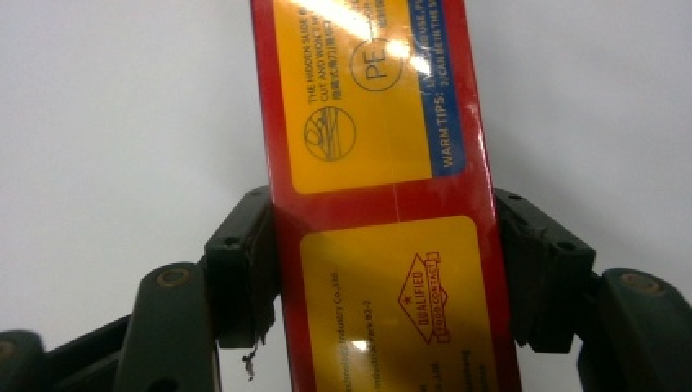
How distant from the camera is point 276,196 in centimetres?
8.4

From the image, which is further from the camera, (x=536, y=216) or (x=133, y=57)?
(x=133, y=57)

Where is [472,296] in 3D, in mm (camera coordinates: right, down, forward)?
(29, 23, 80)

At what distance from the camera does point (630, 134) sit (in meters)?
0.139

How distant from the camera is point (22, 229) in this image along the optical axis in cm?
14.9

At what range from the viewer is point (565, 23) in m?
0.142

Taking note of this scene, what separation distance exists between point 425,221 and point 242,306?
4.3 centimetres

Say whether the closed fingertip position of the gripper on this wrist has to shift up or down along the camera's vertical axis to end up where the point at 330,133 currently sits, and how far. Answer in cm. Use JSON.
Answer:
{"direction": "up", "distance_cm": 2.1}

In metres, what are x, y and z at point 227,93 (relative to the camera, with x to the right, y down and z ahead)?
(-0.049, -0.042, 0.147)

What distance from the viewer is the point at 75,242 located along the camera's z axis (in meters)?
0.147

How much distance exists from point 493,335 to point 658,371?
0.036 m

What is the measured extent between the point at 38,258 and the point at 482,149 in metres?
0.177

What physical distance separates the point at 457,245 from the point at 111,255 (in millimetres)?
140

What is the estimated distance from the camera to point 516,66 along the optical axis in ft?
0.466

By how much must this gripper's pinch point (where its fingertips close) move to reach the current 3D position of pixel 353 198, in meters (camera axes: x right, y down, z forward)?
(-0.007, -0.006, -0.030)

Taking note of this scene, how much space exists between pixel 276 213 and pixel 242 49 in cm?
9.5

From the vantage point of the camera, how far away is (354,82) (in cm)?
8.3

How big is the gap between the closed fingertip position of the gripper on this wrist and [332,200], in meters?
0.032

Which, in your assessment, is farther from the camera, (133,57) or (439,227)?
(133,57)

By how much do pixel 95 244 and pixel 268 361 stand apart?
0.286 ft

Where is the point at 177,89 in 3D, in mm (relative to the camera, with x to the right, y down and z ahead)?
(-71, -45, 148)

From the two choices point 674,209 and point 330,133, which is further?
point 674,209

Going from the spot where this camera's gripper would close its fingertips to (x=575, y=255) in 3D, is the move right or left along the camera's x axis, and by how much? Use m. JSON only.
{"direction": "right", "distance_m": 0.034}

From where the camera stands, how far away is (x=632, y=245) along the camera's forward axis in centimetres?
13.7

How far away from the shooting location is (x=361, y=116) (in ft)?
0.271
